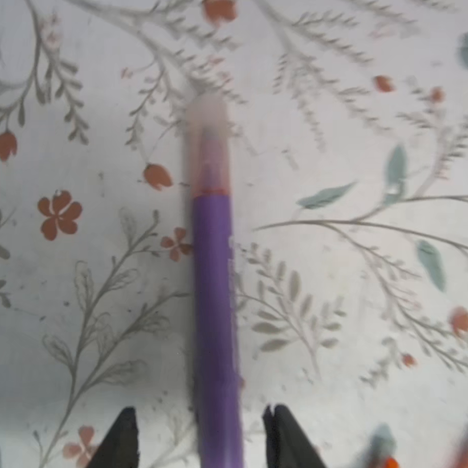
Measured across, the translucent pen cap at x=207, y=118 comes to 0.016 m.
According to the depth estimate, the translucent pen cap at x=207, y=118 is 0.139 m from the camera.
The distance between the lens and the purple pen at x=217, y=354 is 0.119 m.
